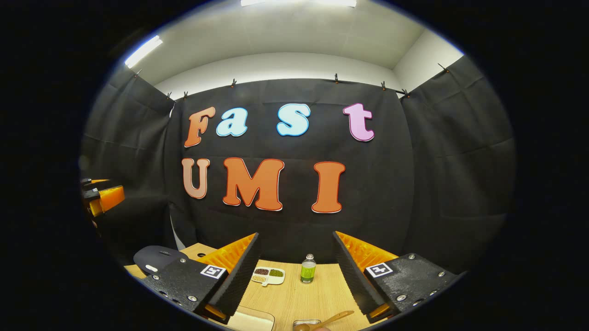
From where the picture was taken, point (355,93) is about 835 mm away.
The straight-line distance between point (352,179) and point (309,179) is 230 mm.
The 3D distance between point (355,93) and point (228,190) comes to 1079 mm.
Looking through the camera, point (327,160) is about 776 mm away.
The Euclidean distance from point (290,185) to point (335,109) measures 586 mm.
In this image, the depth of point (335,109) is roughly 821 mm.
